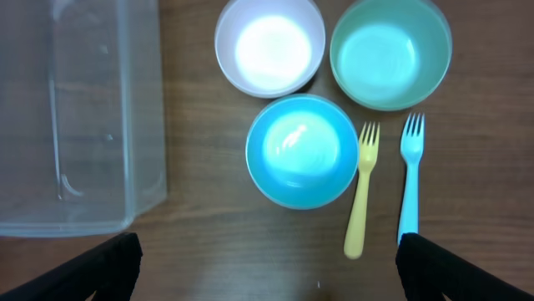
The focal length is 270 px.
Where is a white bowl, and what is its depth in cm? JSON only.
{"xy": [269, 32], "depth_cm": 33.1}
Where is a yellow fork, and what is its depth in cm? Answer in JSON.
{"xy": [370, 139], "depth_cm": 31.9}
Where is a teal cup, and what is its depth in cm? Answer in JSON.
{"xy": [392, 40], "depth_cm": 31.7}
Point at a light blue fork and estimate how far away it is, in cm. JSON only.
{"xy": [412, 141], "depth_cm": 31.1}
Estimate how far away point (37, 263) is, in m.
0.38
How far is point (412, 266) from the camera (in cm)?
8.5
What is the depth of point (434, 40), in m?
0.28
